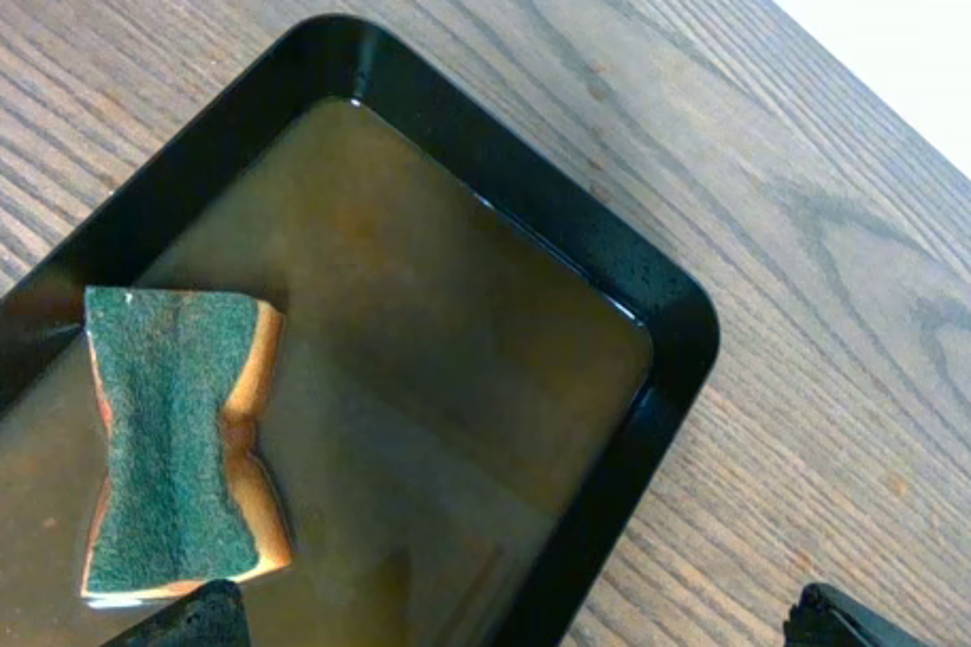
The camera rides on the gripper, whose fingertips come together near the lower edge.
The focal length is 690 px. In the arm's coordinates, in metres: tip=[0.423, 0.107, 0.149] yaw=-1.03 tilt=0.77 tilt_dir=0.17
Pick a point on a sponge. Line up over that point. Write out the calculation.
Sponge: pixel (188, 531)
Going straight down, the gripper lands at: (362, 578)
Gap right in the image ≈ -0.054 m
Gap up in the image ≈ 0.014 m
Image right, in the arm's axes = (cos(yaw), sin(yaw)) = (cos(-1.03), sin(-1.03)) = (0.515, -0.857)
Image up, in the arm's axes = (-sin(yaw), cos(yaw)) = (0.857, 0.515)
Move = gap right · image right + gap up · image up = -0.054 · (0.515, -0.857) + 0.014 · (0.857, 0.515) = (-0.016, 0.053) m
Target = tip + move = (0.423, 0.107) + (-0.016, 0.053) = (0.407, 0.160) m
Length of the move = √((-0.016)² + 0.053²) = 0.055 m
Lined up already (within 0.02 m)? 0.055 ≥ 0.02, so no
